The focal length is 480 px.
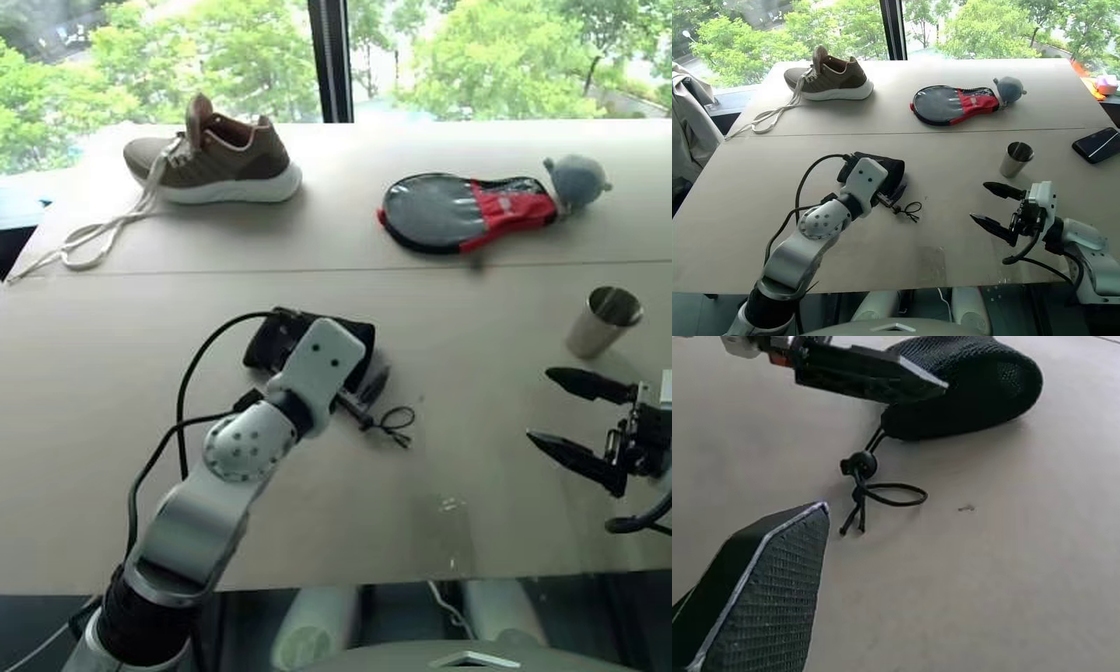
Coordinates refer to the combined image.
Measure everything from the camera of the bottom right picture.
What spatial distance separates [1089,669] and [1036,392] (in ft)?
0.615

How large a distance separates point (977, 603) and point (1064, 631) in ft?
0.116

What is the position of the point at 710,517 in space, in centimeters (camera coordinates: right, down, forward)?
(-10.2, 0.7, 28.1)

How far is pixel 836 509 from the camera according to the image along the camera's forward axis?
261 mm

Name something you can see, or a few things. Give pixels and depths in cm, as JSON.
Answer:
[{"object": "black drawstring pouch", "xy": [969, 382], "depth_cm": 27.6}]

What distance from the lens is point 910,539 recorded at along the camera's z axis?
23.0 cm

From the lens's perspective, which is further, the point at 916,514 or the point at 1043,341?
the point at 1043,341

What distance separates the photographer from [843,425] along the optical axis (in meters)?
0.340

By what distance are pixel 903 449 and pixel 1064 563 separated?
13.6cm

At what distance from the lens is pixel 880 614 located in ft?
0.648

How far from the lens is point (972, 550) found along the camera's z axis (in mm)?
215

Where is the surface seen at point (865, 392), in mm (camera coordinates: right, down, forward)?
(-16, -60, 259)

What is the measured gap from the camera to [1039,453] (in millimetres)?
265

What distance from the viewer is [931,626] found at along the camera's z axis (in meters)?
0.186

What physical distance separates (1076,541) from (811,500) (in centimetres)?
14.4

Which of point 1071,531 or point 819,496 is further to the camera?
point 819,496

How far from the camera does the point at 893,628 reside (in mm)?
189

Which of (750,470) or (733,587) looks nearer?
(733,587)
